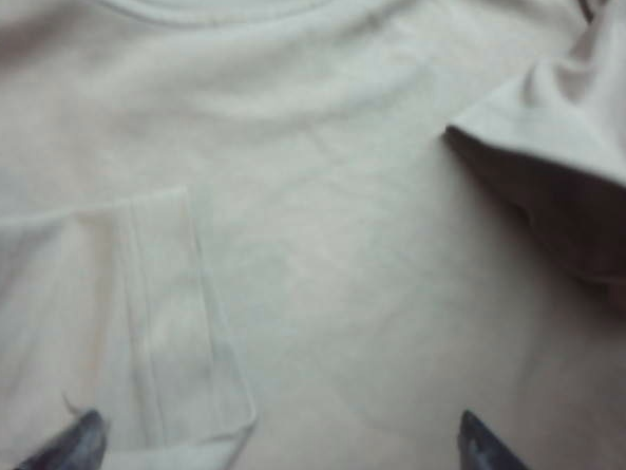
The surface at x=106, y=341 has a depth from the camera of 16.2 cm.
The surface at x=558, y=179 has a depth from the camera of 22.1 cm.
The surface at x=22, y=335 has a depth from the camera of 15.6 cm.
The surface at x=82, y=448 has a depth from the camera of 8.6 cm.
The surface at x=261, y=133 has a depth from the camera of 19.9 cm.
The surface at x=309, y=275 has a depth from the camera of 18.4 cm.
